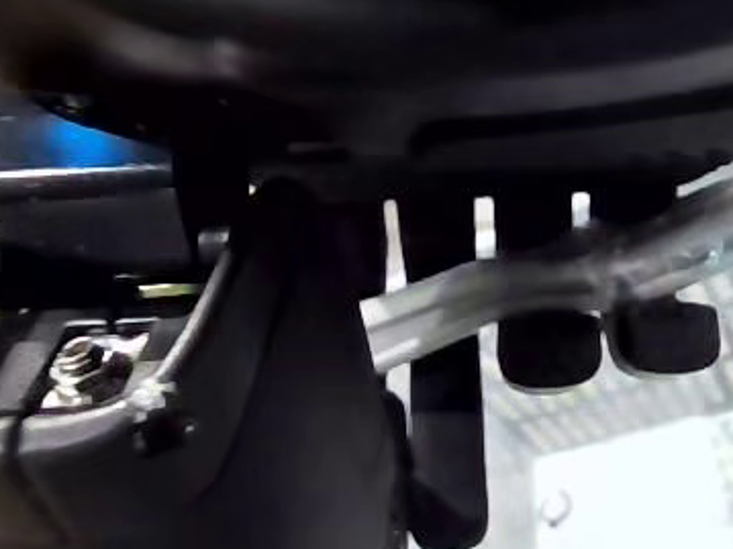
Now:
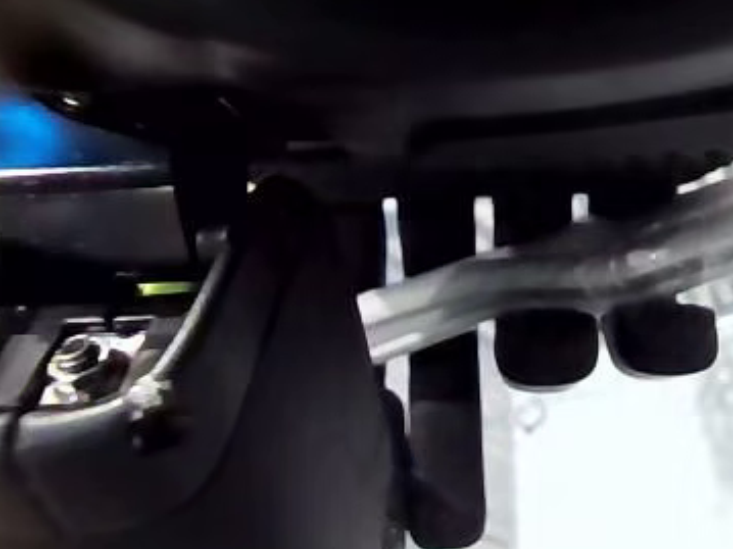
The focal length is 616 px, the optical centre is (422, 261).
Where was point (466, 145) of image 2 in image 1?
on the gripper
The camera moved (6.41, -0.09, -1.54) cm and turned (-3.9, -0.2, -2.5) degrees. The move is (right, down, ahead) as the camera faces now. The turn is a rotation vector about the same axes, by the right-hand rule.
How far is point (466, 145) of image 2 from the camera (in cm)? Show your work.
In image 1: it moves with the camera, so can't triangulate
Estimated depth ≈ 6.0 cm
